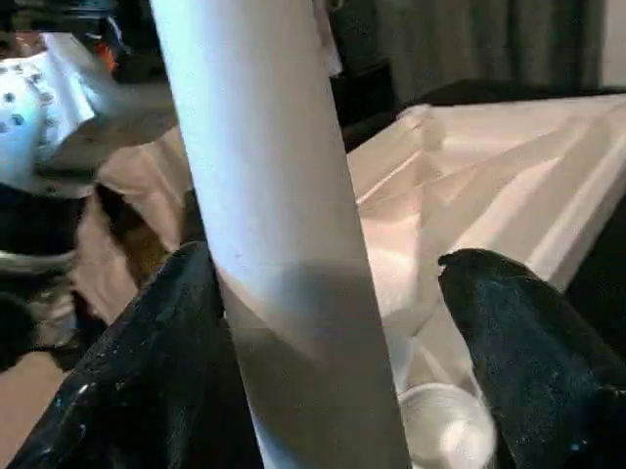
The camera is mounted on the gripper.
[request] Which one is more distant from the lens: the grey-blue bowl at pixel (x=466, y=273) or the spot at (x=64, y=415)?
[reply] I can't tell, because I don't see any grey-blue bowl.
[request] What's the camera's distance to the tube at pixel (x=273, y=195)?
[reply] I'd estimate 80 mm.
